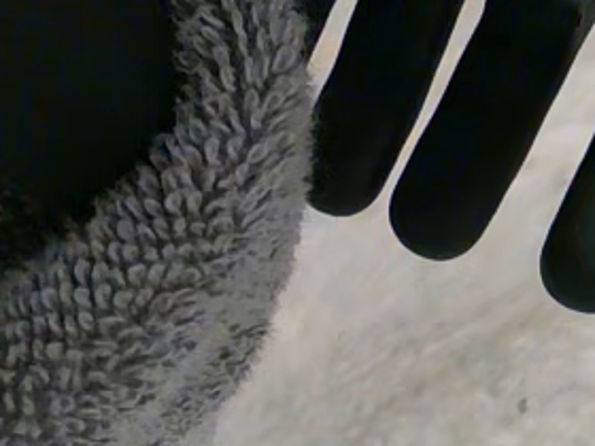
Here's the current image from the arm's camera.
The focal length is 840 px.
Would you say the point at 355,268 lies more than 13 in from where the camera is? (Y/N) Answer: Y
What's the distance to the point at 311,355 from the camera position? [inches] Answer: ~27.2 in
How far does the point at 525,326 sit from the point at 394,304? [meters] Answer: ~0.108 m
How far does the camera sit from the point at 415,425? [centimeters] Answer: ~63.9 cm
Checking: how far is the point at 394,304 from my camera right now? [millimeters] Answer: ~686 mm
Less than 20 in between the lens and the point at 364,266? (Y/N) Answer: N
